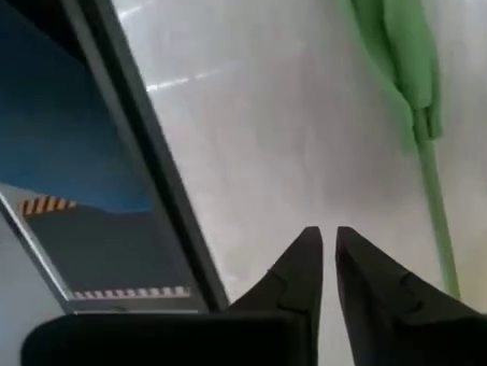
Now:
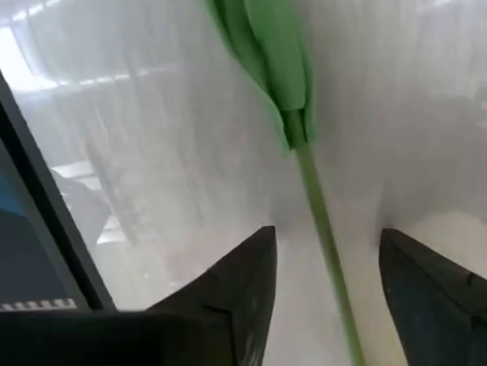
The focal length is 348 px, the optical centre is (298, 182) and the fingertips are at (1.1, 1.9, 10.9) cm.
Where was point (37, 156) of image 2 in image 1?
[162, 148]
